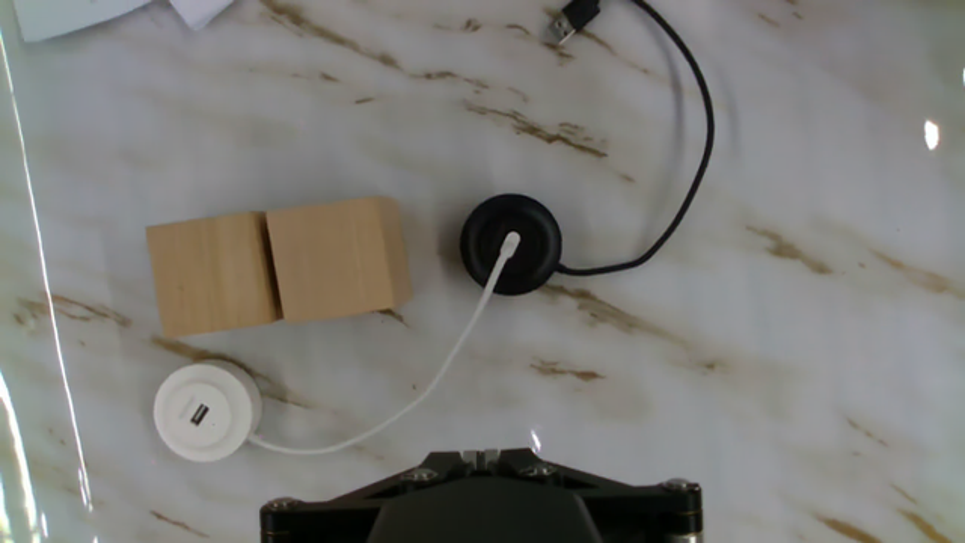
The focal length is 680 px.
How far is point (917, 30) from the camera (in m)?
0.39
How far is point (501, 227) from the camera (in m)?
0.39
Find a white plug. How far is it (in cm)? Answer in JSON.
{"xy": [208, 398], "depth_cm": 41.7}
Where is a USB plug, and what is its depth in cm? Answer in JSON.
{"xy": [564, 29], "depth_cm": 39.7}
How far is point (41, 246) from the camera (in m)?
0.42
